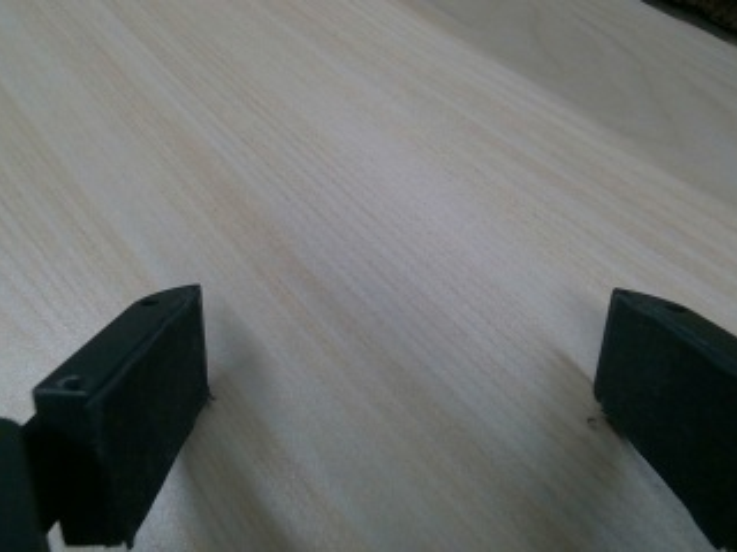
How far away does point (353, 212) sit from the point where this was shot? Close to 12.4 centimeters.
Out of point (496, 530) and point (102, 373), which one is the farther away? Looks like point (496, 530).
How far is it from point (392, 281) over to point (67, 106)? I'd say 10.7 centimeters.
